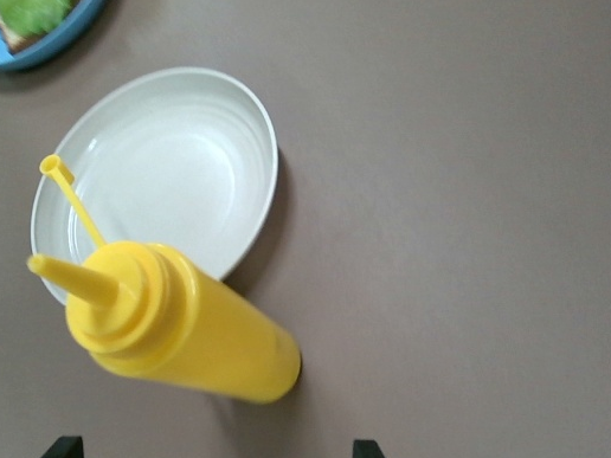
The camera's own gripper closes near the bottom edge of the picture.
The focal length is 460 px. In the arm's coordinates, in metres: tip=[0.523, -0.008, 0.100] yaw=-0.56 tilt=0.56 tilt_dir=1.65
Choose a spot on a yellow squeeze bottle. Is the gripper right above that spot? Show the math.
Yellow squeeze bottle: pixel (150, 317)
Going straight down, the gripper lands at: (297, 444)
Gap right in the image ≈ -0.005 m
Gap up in the image ≈ 0.040 m
Image right, in the arm's axes = (cos(yaw), sin(yaw)) = (cos(-0.56), sin(-0.56)) = (0.847, -0.531)
Image up, in the arm's axes = (-sin(yaw), cos(yaw)) = (0.531, 0.847)
Move = gap right × image right + gap up × image up = -0.005 × (0.847, -0.531) + 0.040 × (0.531, 0.847) = (0.017, 0.037) m
Goal = tip + move = (0.523, -0.008) + (0.017, 0.037) = (0.540, 0.029) m
Length of the move = √(0.017² + 0.037²) = 0.041 m
Lined up (within 0.02 m)? 0.041 ≥ 0.02, so no
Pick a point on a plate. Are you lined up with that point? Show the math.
Plate: pixel (172, 157)
Going straight down, the gripper lands at: (297, 444)
Gap right in the image ≈ -0.089 m
Gap up in the image ≈ 0.208 m
Image right, in the arm's axes = (cos(yaw), sin(yaw)) = (cos(-0.56), sin(-0.56)) = (0.847, -0.531)
Image up, in the arm's axes = (-sin(yaw), cos(yaw)) = (0.531, 0.847)
Move = gap right × image right + gap up × image up = -0.089 × (0.847, -0.531) + 0.208 × (0.531, 0.847) = (0.035, 0.223) m
Goal = tip + move = (0.523, -0.008) + (0.035, 0.223) = (0.558, 0.215) m
Length of the move = √(0.035² + 0.223²) = 0.226 m
Lined up (within 0.02 m)? 0.226 ≥ 0.02, so no
